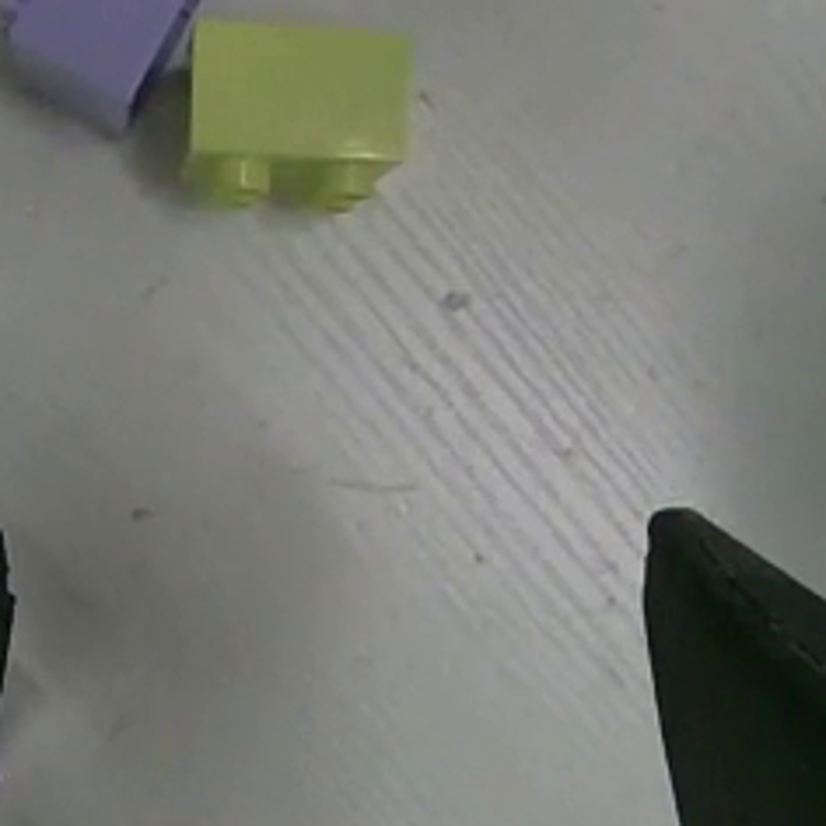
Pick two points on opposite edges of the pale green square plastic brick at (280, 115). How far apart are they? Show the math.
True size ≈ 3.1 cm
Edges: (194, 110), (407, 124)
Apparent size = √((407 − 194)² + (124 − 110)²) = 213 px
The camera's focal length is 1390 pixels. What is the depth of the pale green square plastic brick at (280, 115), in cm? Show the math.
Depth = focal length × true size / apparent size = 1390 × 3.1 / 213 = 20.2 cm
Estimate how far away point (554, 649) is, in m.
0.240
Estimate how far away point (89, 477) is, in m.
0.225
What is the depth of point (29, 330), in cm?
22.3
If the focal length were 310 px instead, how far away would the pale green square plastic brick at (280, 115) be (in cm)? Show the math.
Depth = focal length × true size / apparent size = 310 × 3.1 / 213 = 4.5 cm
